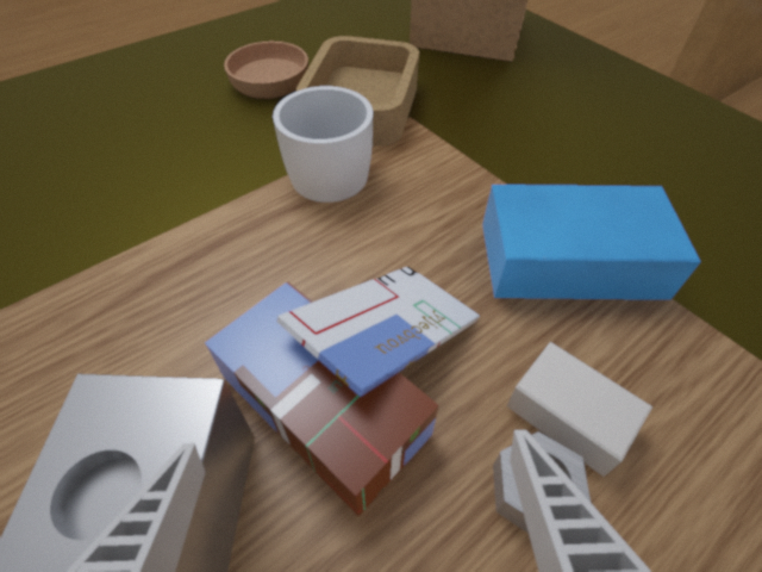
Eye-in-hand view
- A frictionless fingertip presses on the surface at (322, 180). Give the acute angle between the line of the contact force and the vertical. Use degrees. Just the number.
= 85
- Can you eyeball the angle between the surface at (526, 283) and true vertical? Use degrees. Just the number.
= 0
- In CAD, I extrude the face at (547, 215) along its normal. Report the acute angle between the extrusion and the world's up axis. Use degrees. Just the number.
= 0
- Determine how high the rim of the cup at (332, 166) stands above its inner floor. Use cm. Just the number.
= 4.1
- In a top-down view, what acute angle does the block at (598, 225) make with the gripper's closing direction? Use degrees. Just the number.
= 2
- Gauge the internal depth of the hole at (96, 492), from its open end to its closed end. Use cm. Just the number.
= 0.8
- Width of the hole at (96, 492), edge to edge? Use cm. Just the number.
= 2.6
